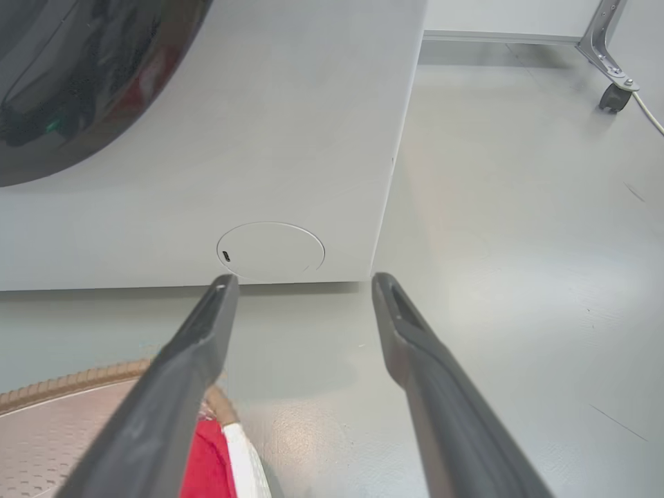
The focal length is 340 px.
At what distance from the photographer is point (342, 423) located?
34.8 centimetres

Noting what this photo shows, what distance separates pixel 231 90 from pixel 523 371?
41.6 cm

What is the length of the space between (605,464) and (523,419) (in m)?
0.085

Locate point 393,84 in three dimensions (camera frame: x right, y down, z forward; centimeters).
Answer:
(4.3, -11.5, 25.0)

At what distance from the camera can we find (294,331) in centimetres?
41.9

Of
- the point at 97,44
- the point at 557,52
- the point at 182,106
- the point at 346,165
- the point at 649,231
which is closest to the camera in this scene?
the point at 97,44

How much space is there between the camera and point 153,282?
40.3 cm

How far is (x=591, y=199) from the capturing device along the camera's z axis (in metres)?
0.587

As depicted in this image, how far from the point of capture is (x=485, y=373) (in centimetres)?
38.9

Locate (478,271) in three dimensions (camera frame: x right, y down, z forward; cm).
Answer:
(20.5, 3.2, 48.5)

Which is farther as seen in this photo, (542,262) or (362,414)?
(542,262)

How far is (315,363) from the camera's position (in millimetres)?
392

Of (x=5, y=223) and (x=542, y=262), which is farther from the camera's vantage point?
(x=542, y=262)

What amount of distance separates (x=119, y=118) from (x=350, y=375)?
1.069ft

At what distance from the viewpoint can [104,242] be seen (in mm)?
341

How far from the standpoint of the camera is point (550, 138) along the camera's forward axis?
70.3cm

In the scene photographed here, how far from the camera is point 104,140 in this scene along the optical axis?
214 mm

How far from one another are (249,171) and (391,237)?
286mm

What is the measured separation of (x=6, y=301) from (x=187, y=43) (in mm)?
472

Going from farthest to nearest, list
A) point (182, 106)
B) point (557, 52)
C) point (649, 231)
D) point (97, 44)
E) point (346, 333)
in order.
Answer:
point (557, 52) → point (649, 231) → point (346, 333) → point (182, 106) → point (97, 44)

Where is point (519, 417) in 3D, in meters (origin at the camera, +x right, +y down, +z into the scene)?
(0.202, 0.182, 0.358)

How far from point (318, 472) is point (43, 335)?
37.5 centimetres
